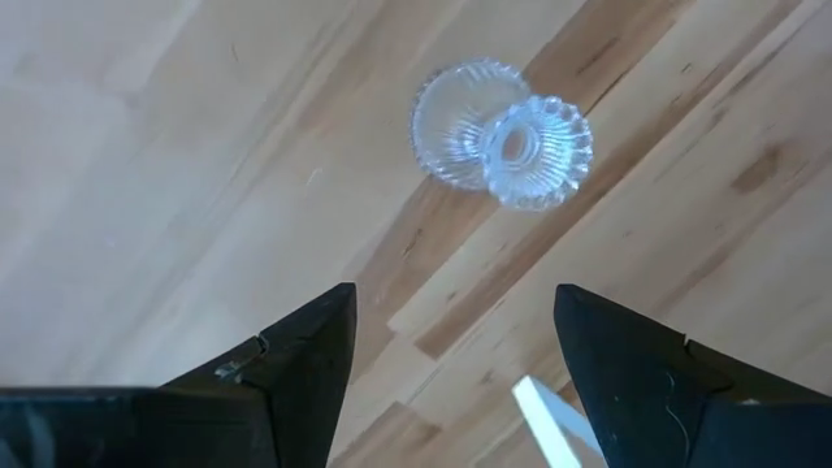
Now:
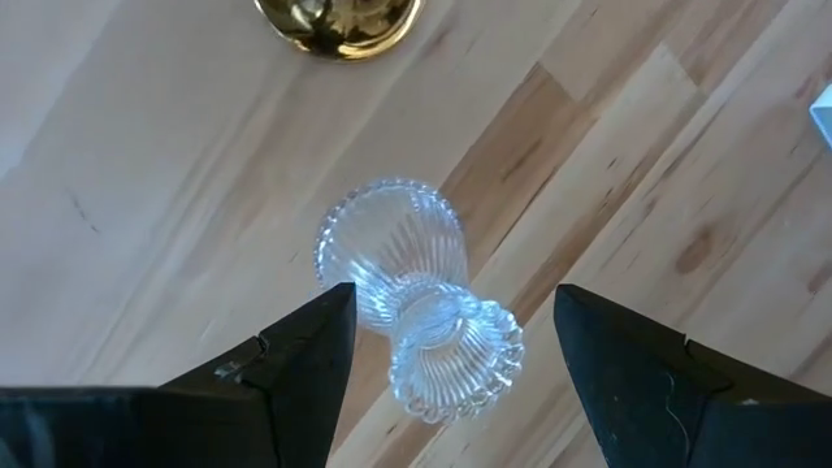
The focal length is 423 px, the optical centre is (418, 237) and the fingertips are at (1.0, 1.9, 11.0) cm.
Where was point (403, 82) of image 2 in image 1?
out of view
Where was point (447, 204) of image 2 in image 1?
[526, 88]
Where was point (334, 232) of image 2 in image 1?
[423, 107]
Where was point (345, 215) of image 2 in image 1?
[430, 92]
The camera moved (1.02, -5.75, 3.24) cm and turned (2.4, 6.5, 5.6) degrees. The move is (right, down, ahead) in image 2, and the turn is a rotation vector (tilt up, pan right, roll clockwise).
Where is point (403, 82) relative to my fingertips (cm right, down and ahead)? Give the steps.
Same point in image 1: out of view, so can't triangulate
Depth: about 17.6 cm
Right of the camera = (x - centre x) * depth / focal length = (403 - 418) * 17.6 / 423 = -0.6 cm
Down from the camera = (y - centre y) * depth / focal length = (82 - 237) * 17.6 / 423 = -6.4 cm
From the fingertips = (right, down, depth) - fingertips = (-0.6, -6.4, 17.6) - (1.0, 1.9, 11.0) = (-1.6, -8.3, 6.6) cm
If I closed now, would that point be between the fingertips? no
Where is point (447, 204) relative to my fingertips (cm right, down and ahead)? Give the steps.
Same point in image 1: (526, 88)
Lens distortion: small
Corrected for the turn = (526, 88) rotated by (-2.4, -6.5, -5.6) degrees = (461, 103)
Disparity in y = 103 - 204 = -101 px
Pixels from centre = 103 - 237 = -134 px
Depth = (focal length * move down - pixels from centre * move ahead) / disparity = (423 * (-5.75) - (-134) * 3.24) / (-101) = (-2432.25 - (-434.16)) / (-101) = -1998.09 / (-101) = 19.8 cm
Right of the camera = (x - centre x) * depth / focal length = (447 - 418) * 19.8 / 423 = 1.4 cm
Down from the camera = (y - centre y) * depth / focal length = (204 - 237) * 19.8 / 423 = -1.5 cm
From the fingertips = (right, down, depth) - fingertips = (1.4, -1.5, 19.8) - (1.0, 1.9, 11.0) = (0.4, -3.4, 8.8) cm
If I closed now, would that point be between the fingertips? no
